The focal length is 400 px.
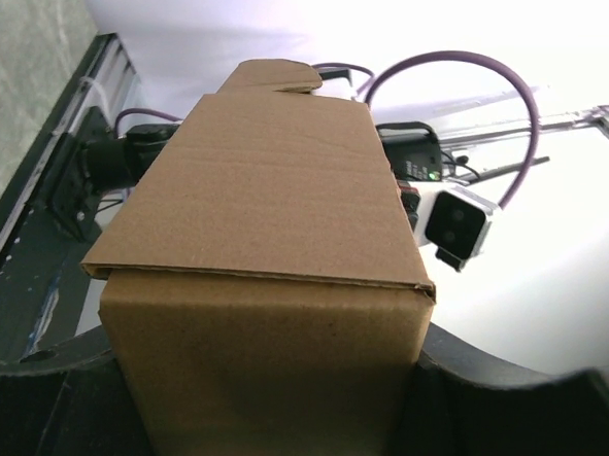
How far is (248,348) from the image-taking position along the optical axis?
0.067 meters

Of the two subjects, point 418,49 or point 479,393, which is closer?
point 479,393

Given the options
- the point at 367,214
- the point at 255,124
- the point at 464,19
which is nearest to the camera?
the point at 367,214

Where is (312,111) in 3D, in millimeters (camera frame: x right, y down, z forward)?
(3, -36, 126)

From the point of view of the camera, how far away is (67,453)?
61 mm

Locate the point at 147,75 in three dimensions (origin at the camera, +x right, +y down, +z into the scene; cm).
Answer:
(-28.6, -27.8, 73.3)

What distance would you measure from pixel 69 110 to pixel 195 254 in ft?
1.747

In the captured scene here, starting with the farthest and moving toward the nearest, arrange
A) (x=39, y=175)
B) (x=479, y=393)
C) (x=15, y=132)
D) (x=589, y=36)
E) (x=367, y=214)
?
(x=589, y=36)
(x=39, y=175)
(x=15, y=132)
(x=367, y=214)
(x=479, y=393)

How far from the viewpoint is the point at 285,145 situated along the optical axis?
0.105 m

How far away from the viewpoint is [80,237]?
1.516ft

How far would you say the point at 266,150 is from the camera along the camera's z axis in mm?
102

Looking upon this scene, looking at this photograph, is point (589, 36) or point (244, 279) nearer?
point (244, 279)

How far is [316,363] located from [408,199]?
22.8 centimetres

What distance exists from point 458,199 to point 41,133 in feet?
1.413

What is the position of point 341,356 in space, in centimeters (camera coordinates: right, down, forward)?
(0.6, 2.2, 6.9)

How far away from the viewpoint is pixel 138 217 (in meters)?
0.077

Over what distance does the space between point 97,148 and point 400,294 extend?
508 millimetres

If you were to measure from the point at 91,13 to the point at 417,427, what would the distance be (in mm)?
764

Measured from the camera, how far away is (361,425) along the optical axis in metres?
0.080

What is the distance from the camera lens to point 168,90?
0.760 meters

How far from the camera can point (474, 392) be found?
1.92 inches

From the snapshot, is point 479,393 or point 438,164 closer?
point 479,393

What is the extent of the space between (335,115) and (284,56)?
2.184 ft
